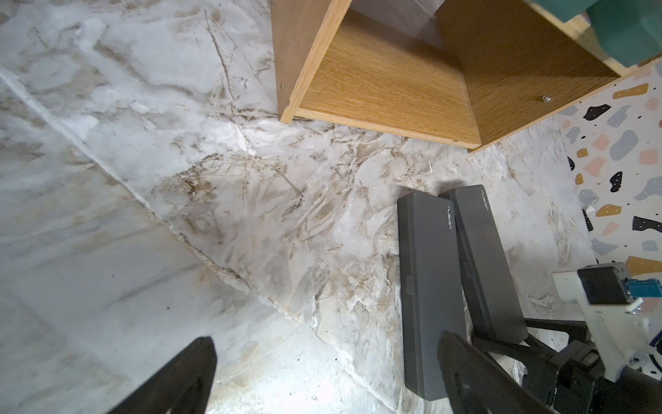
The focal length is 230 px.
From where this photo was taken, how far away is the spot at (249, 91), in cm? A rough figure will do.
23 cm
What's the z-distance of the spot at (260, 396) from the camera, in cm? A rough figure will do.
18 cm
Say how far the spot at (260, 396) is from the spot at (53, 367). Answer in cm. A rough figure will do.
13 cm
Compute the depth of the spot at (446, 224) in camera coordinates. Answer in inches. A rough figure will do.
11 in
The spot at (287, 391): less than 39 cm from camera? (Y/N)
Y
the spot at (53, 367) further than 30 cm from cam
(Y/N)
N
